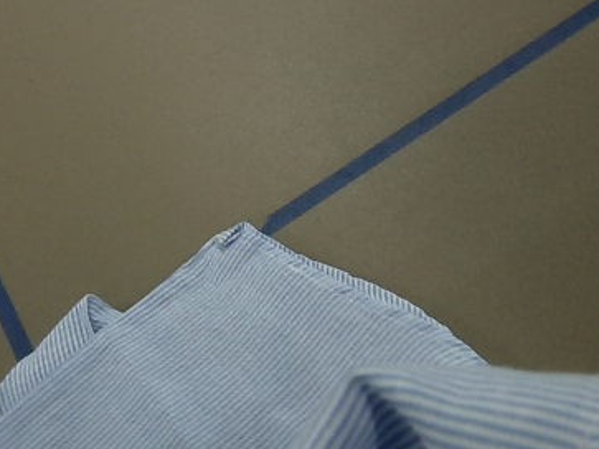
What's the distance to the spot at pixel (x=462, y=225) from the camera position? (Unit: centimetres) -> 36.1 centimetres
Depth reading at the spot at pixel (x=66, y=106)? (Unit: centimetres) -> 44.9 centimetres
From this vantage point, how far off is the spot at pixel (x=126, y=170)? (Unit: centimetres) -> 41.5 centimetres
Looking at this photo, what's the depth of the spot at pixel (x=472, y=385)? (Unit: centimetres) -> 16.5 centimetres
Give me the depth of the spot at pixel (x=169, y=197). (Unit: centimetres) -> 40.1 centimetres
